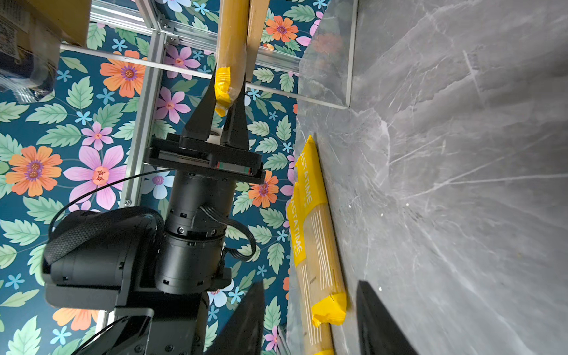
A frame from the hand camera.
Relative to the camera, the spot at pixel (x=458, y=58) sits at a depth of 6.2 inches.
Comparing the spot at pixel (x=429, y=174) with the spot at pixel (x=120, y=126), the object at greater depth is the spot at pixel (x=120, y=126).
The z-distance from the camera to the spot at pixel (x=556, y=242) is 4.0 inches.
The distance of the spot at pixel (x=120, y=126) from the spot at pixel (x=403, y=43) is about 25.9 inches.
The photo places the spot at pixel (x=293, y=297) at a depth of 20.4 inches.
